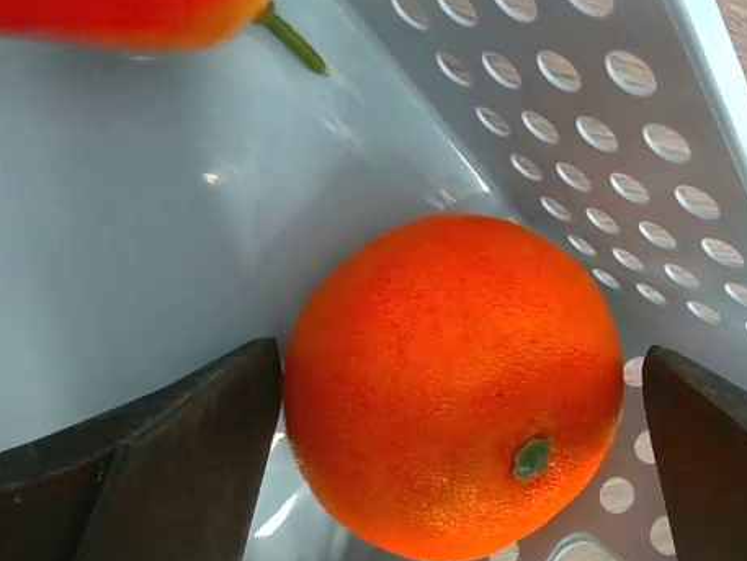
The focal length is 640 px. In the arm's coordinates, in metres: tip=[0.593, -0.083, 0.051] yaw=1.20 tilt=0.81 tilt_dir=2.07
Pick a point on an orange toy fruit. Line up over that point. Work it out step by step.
Orange toy fruit: pixel (453, 380)
Spot straight below the gripper: (460, 354)
Gap right in the picture ≈ -0.018 m
Gap up in the picture ≈ 0.007 m (measured parallel to the ground, though from here the point appears below the landing spot)
Picture right, in the arm's axes = (cos(yaw), sin(yaw)) = (cos(1.20), sin(1.20)) = (0.362, 0.932)
Picture up, in the arm's axes = (-sin(yaw), cos(yaw)) = (-0.932, 0.362)
Move = gap right × picture right + gap up × picture up = -0.018 × (0.362, 0.932) + 0.007 × (-0.932, 0.362) = (-0.013, -0.014) m
Target = tip + move = (0.593, -0.083) + (-0.013, -0.014) = (0.580, -0.097) m
Distance to move = √((-0.013)² + (-0.014)²) = 0.019 m
Lined up already (within 0.02 m)? 0.019 < 0.02, so yes
